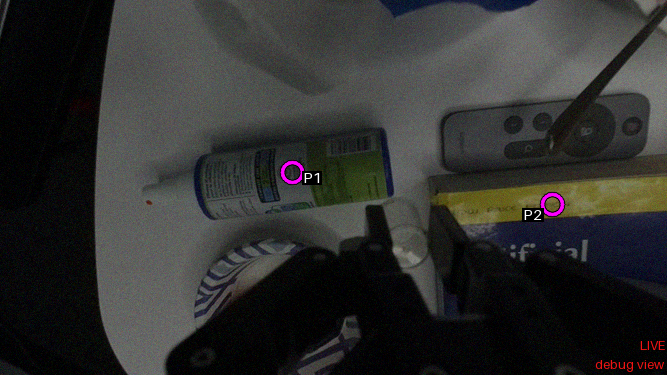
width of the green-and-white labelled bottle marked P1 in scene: 4.7 centimetres
